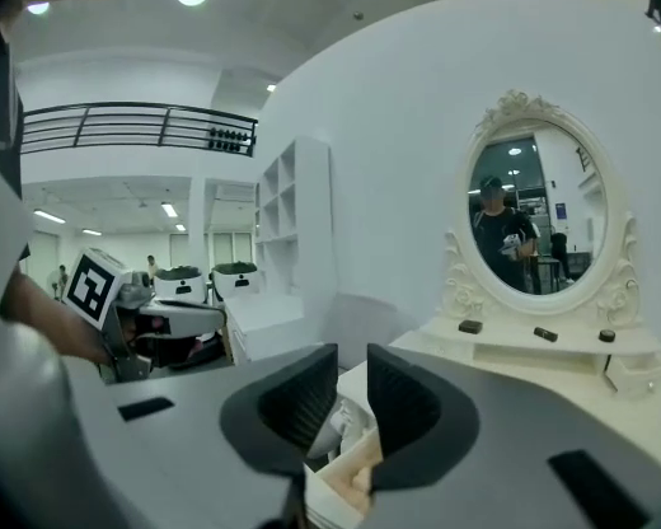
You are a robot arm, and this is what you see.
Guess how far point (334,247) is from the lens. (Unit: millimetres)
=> Seen from the camera, point (334,247) lies at a depth of 1214 millimetres.
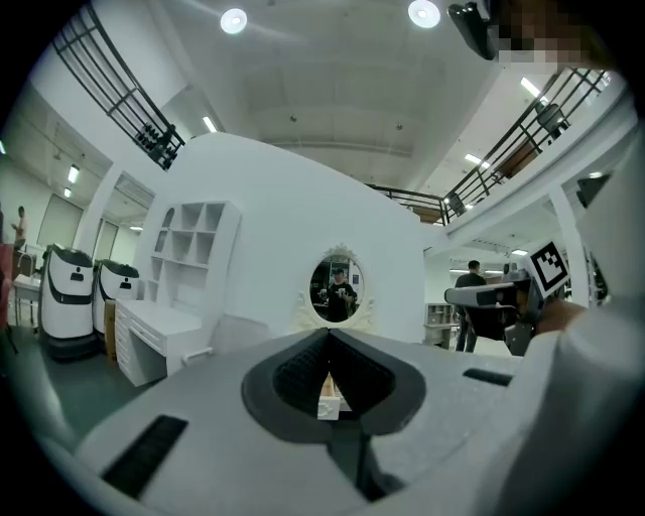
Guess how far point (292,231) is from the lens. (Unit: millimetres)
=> Seen from the camera, point (292,231) lies at a depth of 1401 millimetres.
